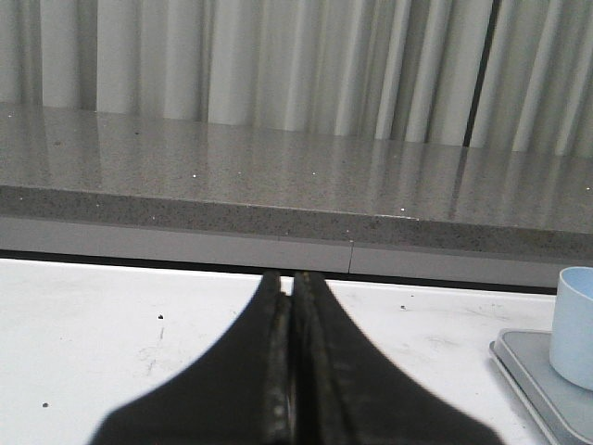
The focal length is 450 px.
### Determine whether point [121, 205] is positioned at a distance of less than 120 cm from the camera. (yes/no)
yes

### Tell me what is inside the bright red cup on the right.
The cup on the right is light blue, not bright red, and its contents can't be seen.

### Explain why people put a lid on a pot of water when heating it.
A lid traps heat and steam, so the water comes to a boil faster and uses less energy.

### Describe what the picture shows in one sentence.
A dark gripper reaches over a white surface with a light blue cup on a grey tray-like object at the right, and a speckled grey-brown ledge and pale vertical panels behind.

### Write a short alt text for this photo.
Light blue cup on a grey tray

